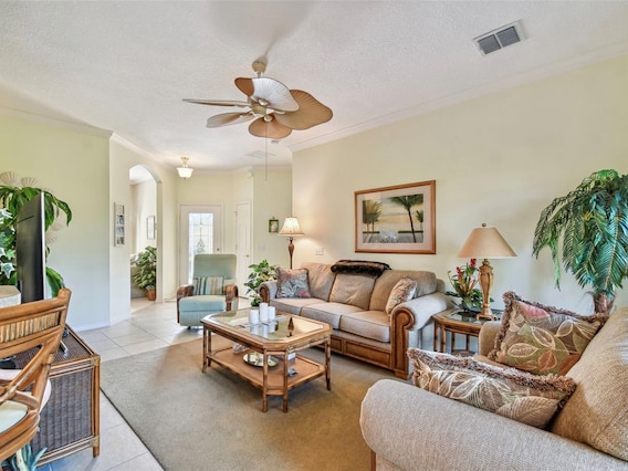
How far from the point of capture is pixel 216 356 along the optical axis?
114 inches

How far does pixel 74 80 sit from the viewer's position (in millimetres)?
2831

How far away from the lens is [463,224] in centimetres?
332

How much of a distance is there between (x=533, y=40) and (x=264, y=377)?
327 centimetres

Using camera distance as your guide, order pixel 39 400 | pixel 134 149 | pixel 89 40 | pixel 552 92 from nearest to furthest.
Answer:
pixel 39 400 < pixel 89 40 < pixel 552 92 < pixel 134 149

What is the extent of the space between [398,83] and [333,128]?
1343 millimetres

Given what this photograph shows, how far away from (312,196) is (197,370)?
2.90 meters

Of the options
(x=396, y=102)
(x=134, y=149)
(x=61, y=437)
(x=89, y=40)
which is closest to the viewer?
(x=61, y=437)

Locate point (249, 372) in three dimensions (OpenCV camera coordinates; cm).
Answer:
(-54, 113, 253)

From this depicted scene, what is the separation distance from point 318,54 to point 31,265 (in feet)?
7.94

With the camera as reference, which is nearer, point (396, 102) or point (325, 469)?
point (325, 469)

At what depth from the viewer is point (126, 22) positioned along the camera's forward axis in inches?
81.8

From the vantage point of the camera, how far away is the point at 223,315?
312 cm

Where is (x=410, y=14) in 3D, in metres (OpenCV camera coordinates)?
(0.64, -1.48, 2.08)

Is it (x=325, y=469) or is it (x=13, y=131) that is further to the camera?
(x=13, y=131)

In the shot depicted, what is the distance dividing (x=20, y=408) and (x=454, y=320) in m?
2.82

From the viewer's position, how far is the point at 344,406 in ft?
7.71

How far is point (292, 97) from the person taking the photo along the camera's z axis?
2185mm

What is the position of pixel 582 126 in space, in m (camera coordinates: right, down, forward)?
(2.28, -0.93, 2.70)

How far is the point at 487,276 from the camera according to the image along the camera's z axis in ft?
9.15

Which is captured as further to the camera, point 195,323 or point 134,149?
point 134,149

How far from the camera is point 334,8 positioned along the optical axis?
78.3 inches

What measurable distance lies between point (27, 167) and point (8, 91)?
3.21ft
